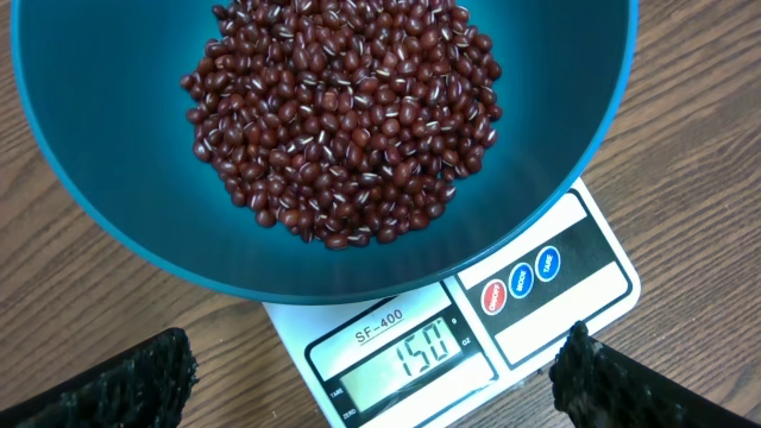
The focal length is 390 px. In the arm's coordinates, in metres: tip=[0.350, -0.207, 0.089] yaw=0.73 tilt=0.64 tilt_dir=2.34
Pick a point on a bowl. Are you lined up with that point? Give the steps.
Bowl: pixel (107, 178)
Going straight down, the gripper lands at: (383, 324)
Error right in the picture ≈ -0.077 m
Error up in the picture ≈ 0.045 m
Picture right, in the arm's axes = (cos(yaw), sin(yaw)) = (cos(0.73), sin(0.73)) = (0.745, 0.667)
Picture up, in the arm's axes = (-sin(yaw), cos(yaw)) = (-0.667, 0.745)
Move = error right × picture right + error up × picture up = -0.077 × (0.745, 0.667) + 0.045 × (-0.667, 0.745) = (-0.087, -0.018) m
Goal = tip + move = (0.350, -0.207) + (-0.087, -0.018) = (0.263, -0.225) m
Distance to move = √((-0.087)² + (-0.018)²) = 0.089 m
Lined up (within 0.02 m)? 0.089 ≥ 0.02, so no
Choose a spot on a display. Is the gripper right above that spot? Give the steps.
Display: pixel (423, 350)
Going straight down, the gripper lands at: (383, 324)
Error right in the picture ≈ 0.017 m
Error up in the picture ≈ -0.011 m
Picture right, in the arm's axes = (cos(yaw), sin(yaw)) = (cos(0.73), sin(0.73)) = (0.745, 0.667)
Picture up, in the arm's axes = (-sin(yaw), cos(yaw)) = (-0.667, 0.745)
Move = error right × picture right + error up × picture up = 0.017 × (0.745, 0.667) + (-0.011) × (-0.667, 0.745) = (0.020, 0.003) m
Goal = tip + move = (0.350, -0.207) + (0.020, 0.003) = (0.370, -0.204) m
Distance to move = √(0.020² + 0.003²) = 0.02022 m
Lined up (within 0.02 m)? 0.02022 ≥ 0.02, so no
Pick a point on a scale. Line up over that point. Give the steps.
Scale: pixel (559, 310)
Going straight down, the gripper lands at: (383, 324)
Error right in the picture ≈ 0.078 m
Error up in the picture ≈ 0.006 m
Picture right, in the arm's axes = (cos(yaw), sin(yaw)) = (cos(0.73), sin(0.73)) = (0.745, 0.667)
Picture up, in the arm's axes = (-sin(yaw), cos(yaw)) = (-0.667, 0.745)
Move = error right × picture right + error up × picture up = 0.078 × (0.745, 0.667) + 0.006 × (-0.667, 0.745) = (0.054, 0.056) m
Goal = tip + move = (0.350, -0.207) + (0.054, 0.056) = (0.404, -0.151) m
Distance to move = √(0.054² + 0.056²) = 0.078 m
Lined up before the move (within 0.02 m)? 0.078 ≥ 0.02, so no
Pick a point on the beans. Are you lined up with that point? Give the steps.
Beans: pixel (345, 119)
Going straight down, the gripper lands at: (383, 324)
Error right in the picture ≈ -0.014 m
Error up in the picture ≈ 0.076 m
Picture right, in the arm's axes = (cos(yaw), sin(yaw)) = (cos(0.73), sin(0.73)) = (0.745, 0.667)
Picture up, in the arm's axes = (-sin(yaw), cos(yaw)) = (-0.667, 0.745)
Move = error right × picture right + error up × picture up = -0.014 × (0.745, 0.667) + 0.076 × (-0.667, 0.745) = (-0.061, 0.047) m
Goal = tip + move = (0.350, -0.207) + (-0.061, 0.047) = (0.289, -0.160) m
Distance to move = √((-0.061)² + 0.047²) = 0.077 m
Lined up (within 0.02 m)? 0.077 ≥ 0.02, so no
